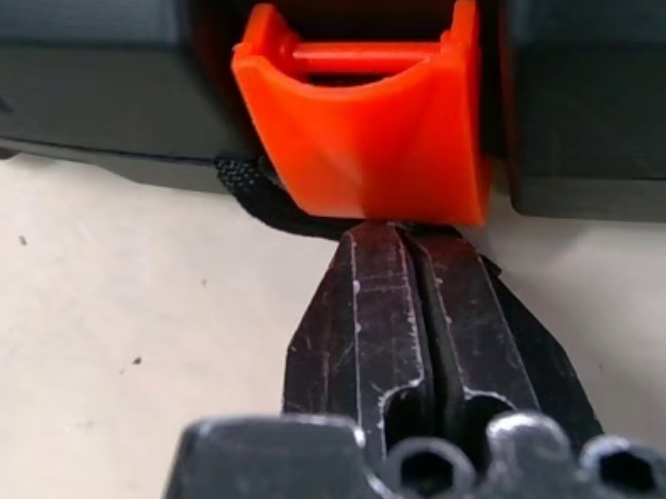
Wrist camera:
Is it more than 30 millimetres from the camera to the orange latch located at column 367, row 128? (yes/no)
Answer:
yes
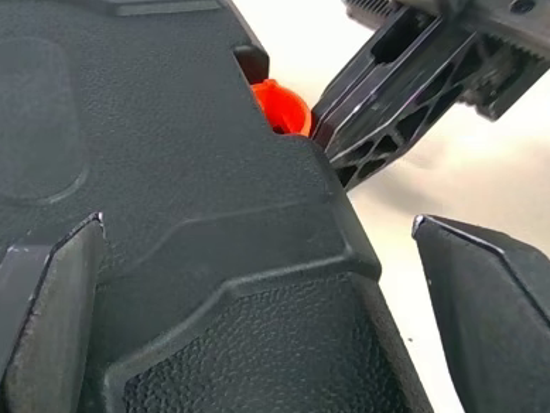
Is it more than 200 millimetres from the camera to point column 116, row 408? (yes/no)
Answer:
no
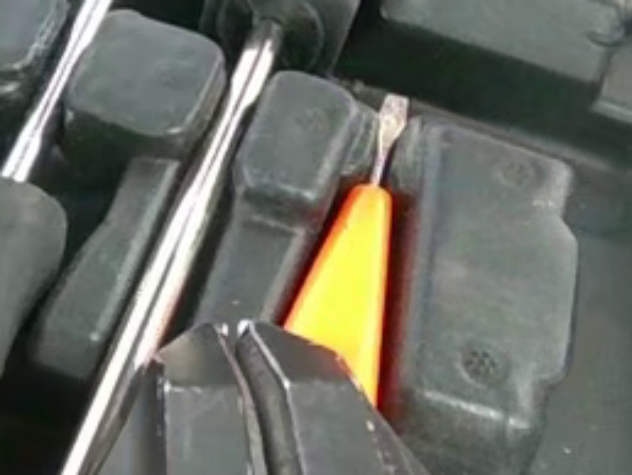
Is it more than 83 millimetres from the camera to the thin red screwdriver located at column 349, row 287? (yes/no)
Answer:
yes
